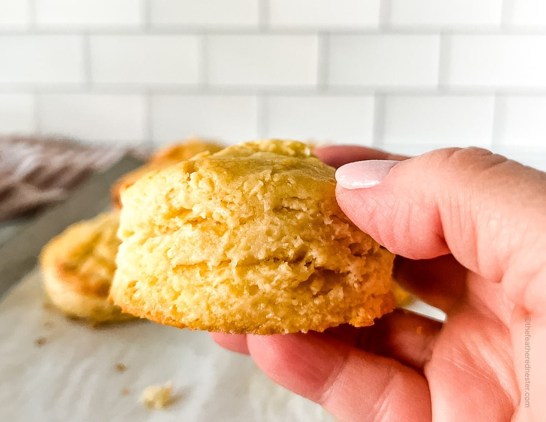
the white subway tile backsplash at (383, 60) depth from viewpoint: 38.9 inches
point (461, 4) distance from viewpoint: 37.7 inches
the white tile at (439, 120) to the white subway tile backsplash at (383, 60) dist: 4.5 inches
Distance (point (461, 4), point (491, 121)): 6.4 inches
